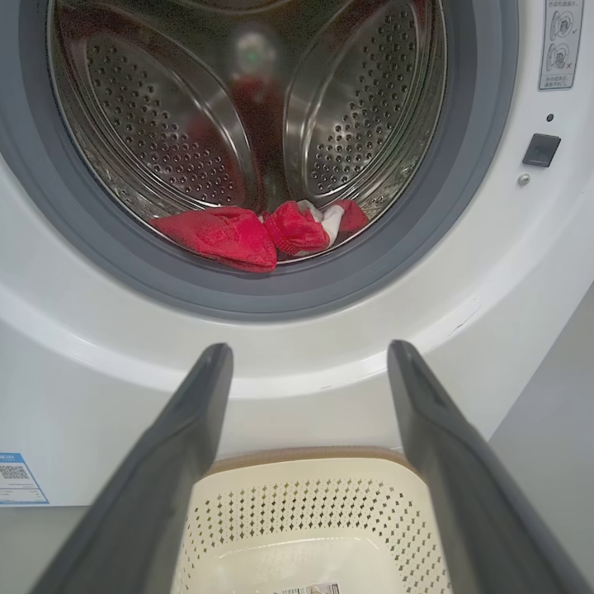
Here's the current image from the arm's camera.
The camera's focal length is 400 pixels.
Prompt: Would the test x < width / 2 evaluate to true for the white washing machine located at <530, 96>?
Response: no

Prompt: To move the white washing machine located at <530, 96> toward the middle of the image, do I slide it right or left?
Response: left

